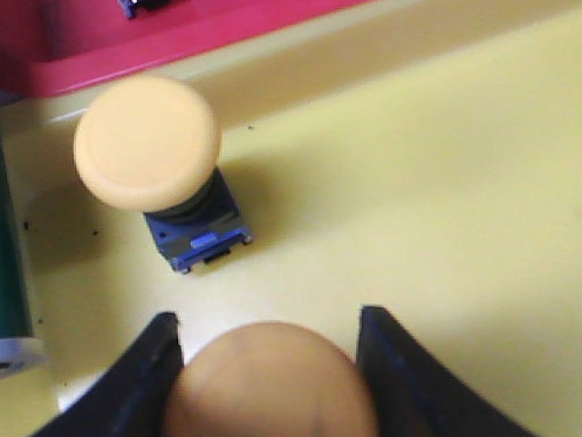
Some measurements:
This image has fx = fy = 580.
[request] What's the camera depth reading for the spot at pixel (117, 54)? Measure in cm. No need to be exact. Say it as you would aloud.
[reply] twenty-one centimetres
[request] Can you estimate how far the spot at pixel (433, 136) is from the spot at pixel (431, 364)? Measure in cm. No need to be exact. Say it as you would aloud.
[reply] fifteen centimetres
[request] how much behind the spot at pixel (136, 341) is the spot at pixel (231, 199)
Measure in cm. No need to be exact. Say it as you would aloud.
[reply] eight centimetres
